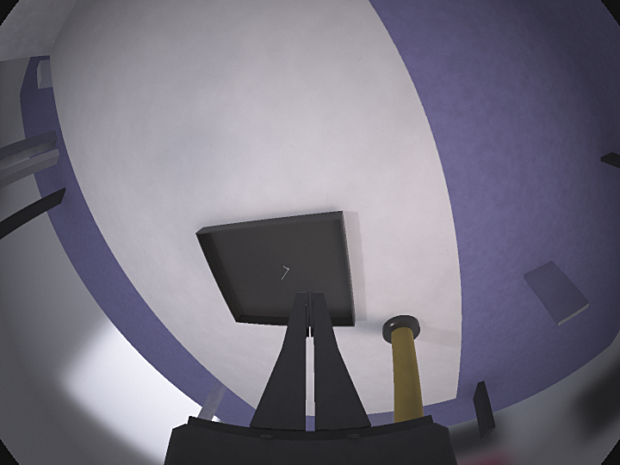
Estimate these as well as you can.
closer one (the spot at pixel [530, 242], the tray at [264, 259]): the tray at [264, 259]
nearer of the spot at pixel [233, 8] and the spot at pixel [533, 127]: the spot at pixel [233, 8]
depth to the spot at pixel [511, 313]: 132.2 cm
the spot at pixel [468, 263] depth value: 122.4 cm
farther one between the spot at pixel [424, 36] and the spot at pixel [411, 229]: the spot at pixel [424, 36]
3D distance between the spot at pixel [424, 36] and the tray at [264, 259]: 123.6 cm
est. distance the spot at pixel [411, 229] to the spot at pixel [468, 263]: 120.5 cm
